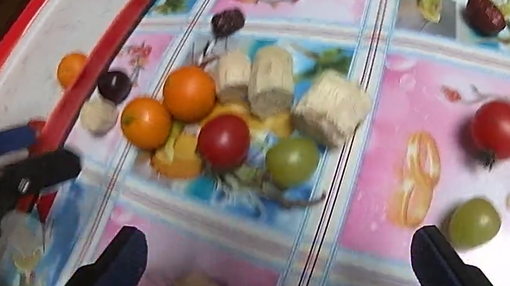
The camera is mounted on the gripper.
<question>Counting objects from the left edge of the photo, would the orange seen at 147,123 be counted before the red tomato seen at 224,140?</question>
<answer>yes</answer>
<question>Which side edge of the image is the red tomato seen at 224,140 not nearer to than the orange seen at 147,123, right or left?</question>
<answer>left</answer>
